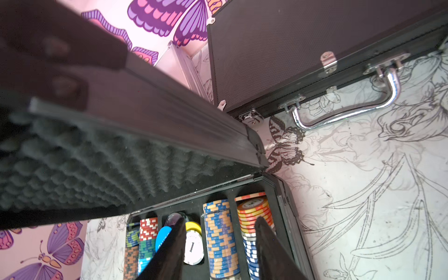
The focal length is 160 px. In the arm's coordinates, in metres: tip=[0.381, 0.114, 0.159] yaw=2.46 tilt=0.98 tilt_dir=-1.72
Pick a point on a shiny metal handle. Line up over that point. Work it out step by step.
Shiny metal handle: at (391, 77)
Going straight down, the gripper lands at: (276, 214)
Error right in the picture ≈ 0.123 m
Error up in the picture ≈ 0.124 m
Picture right, in the arm's axes = (cos(yaw), sin(yaw)) = (cos(2.46), sin(2.46)) = (-0.777, 0.630)
Picture up, in the arm's axes = (-sin(yaw), cos(yaw)) = (-0.630, -0.777)
Move = error right × picture right + error up × picture up = 0.123 × (-0.777, 0.630) + 0.124 × (-0.630, -0.777) = (-0.174, -0.019) m
Target = tip + move = (0.381, 0.114) + (-0.174, -0.019) = (0.207, 0.095) m
Length of the move = √((-0.174)² + (-0.019)²) = 0.175 m
Lined up before the move (within 0.02 m)? 0.175 ≥ 0.02, so no
